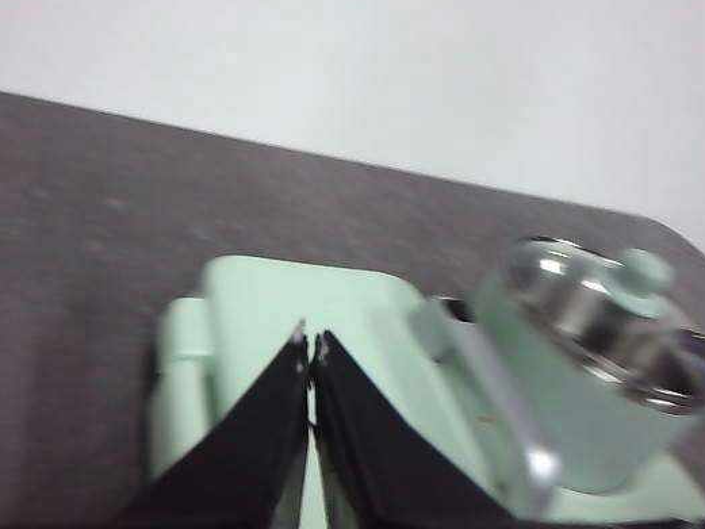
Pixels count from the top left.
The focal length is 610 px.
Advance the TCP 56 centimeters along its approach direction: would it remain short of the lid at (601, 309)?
no

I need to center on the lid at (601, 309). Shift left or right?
right

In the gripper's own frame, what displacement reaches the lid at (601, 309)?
right by 19.4 centimeters, then down by 14.1 centimeters, then forward by 26.1 centimeters

